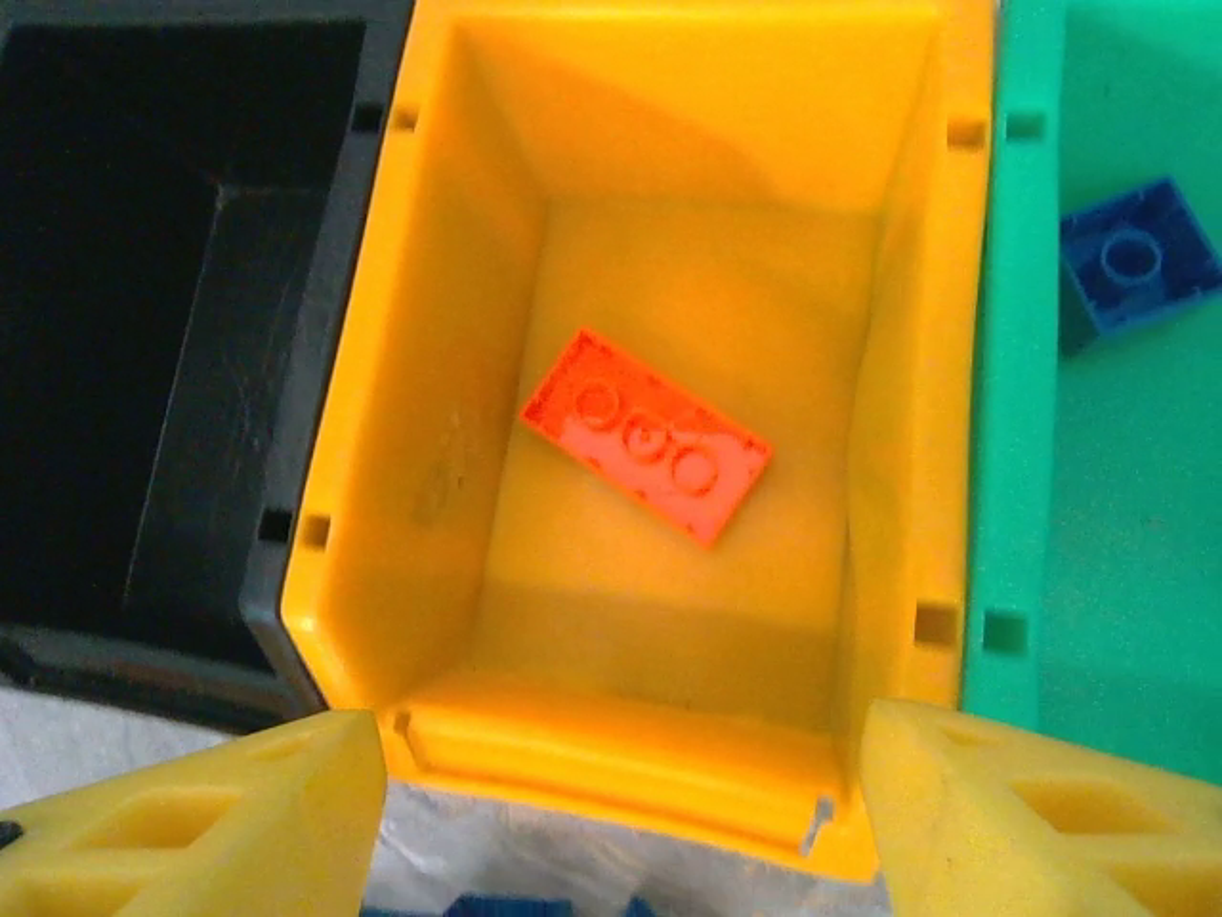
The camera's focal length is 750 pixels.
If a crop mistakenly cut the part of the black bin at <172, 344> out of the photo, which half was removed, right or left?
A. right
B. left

B

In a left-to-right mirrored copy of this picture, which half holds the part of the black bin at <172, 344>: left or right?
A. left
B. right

B

